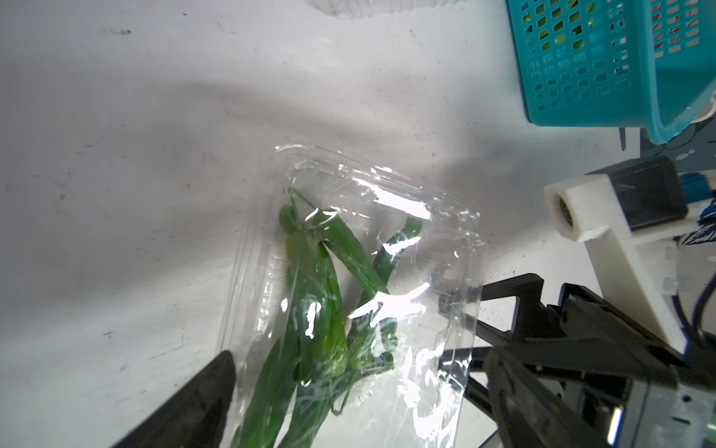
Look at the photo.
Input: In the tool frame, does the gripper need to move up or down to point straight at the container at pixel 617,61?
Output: It's up.
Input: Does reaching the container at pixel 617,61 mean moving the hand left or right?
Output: I'd say right.
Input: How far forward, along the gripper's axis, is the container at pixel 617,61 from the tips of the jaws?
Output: Roughly 17.2 centimeters ahead of the tips.
